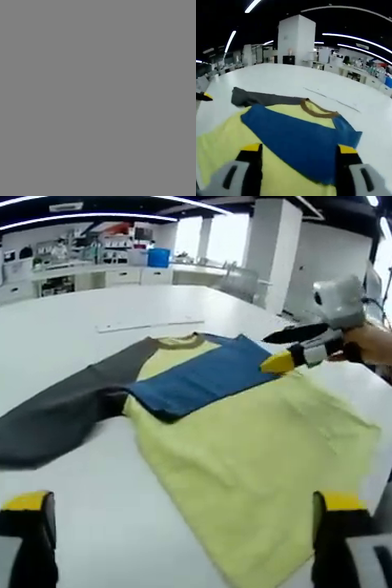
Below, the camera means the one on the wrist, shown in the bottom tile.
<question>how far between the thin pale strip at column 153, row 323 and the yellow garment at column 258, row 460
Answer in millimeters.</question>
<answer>Roughly 437 mm.</answer>
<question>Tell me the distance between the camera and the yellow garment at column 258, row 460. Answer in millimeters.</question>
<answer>The yellow garment at column 258, row 460 sits about 233 mm away.</answer>
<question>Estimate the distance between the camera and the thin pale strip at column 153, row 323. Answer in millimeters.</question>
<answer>I'd estimate 543 mm.</answer>
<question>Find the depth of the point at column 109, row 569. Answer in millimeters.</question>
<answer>The point at column 109, row 569 sits about 118 mm away.</answer>
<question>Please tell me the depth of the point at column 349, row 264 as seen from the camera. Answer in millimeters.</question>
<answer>3375 mm, roughly.</answer>
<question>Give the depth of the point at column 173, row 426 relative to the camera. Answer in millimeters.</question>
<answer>The point at column 173, row 426 sits about 255 mm away.</answer>
